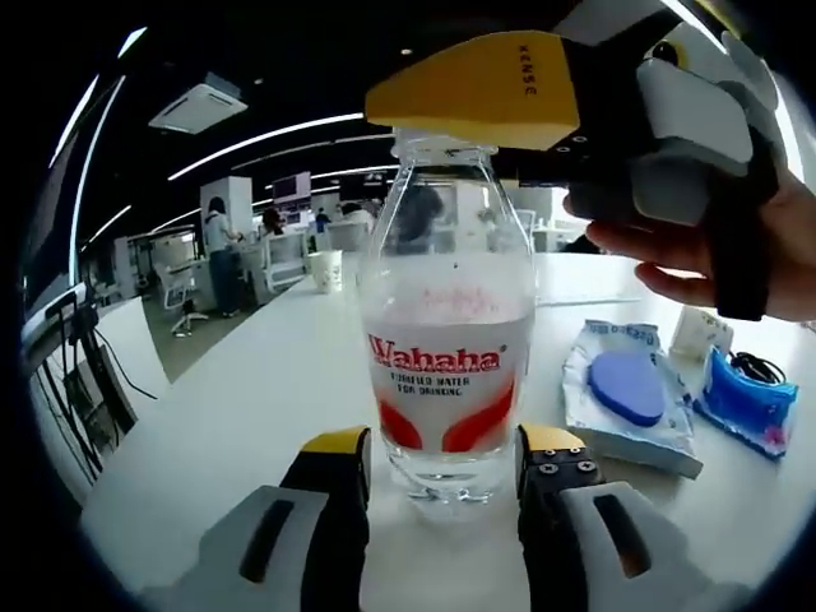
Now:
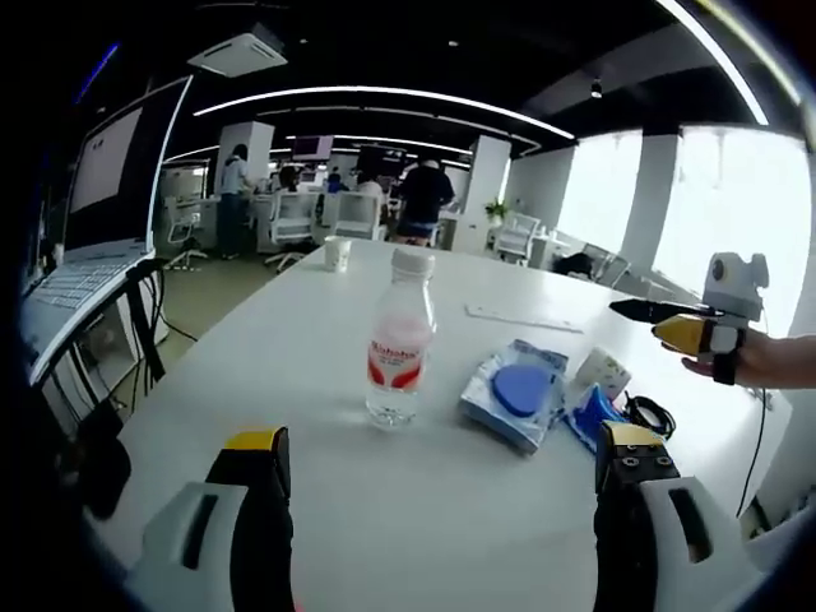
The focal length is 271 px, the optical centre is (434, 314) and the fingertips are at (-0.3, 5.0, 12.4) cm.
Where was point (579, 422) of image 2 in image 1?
[713, 406]
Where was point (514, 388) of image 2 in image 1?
[624, 386]
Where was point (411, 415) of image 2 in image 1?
[491, 488]
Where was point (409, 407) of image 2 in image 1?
[487, 475]
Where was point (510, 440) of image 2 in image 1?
[659, 467]
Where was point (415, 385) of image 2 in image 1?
[499, 434]
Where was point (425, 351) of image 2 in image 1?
[522, 344]
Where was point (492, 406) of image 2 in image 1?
[610, 422]
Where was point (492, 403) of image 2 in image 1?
[608, 418]
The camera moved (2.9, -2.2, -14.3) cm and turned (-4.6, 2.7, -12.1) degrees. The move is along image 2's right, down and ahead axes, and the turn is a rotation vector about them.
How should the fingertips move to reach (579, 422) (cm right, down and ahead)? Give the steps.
In image 1: (713, 406)
Lens distortion: too large to triangulate
Depth ≈ 29.2 cm
Right of the camera ≈ 18.7 cm
Down from the camera ≈ 13.9 cm
Offset = (right, down, depth) - fingertips = (18.7, 13.9, 29.2) - (-0.3, 5.0, 12.4) = (19.0, 8.9, 16.8) cm
Between the fingers? no
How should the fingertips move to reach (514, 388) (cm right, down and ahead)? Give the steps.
In image 1: (624, 386)
Lens distortion: too large to triangulate
Depth ≈ 33.6 cm
Right of the camera ≈ 10.6 cm
Down from the camera ≈ 9.7 cm
Offset = (right, down, depth) - fingertips = (10.6, 9.7, 33.6) - (-0.3, 5.0, 12.4) = (10.9, 4.7, 21.2) cm
Between the fingers? no
